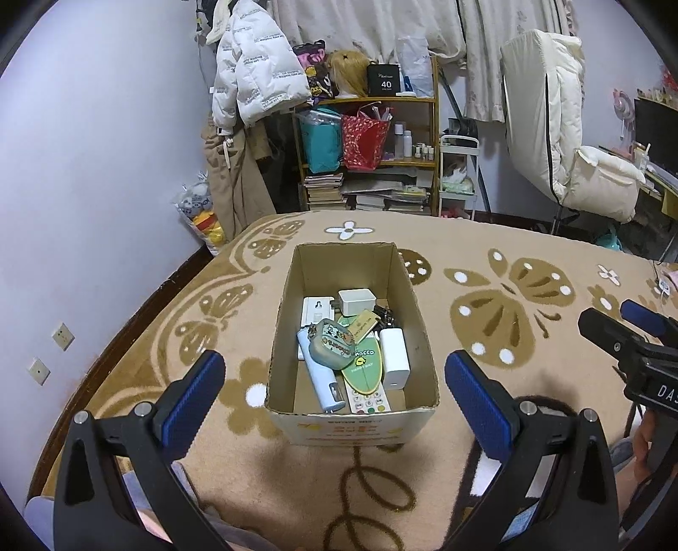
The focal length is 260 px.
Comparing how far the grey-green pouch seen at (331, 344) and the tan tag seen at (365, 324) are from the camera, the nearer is the grey-green pouch.
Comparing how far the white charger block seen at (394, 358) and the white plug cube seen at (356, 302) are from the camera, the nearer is the white charger block.
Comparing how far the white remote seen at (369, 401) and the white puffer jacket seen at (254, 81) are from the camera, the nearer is the white remote.
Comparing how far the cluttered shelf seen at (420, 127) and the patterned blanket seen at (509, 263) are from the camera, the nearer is the patterned blanket.
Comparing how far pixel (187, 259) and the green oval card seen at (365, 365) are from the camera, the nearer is the green oval card seen at (365, 365).
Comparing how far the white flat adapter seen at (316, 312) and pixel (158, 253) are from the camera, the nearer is the white flat adapter seen at (316, 312).
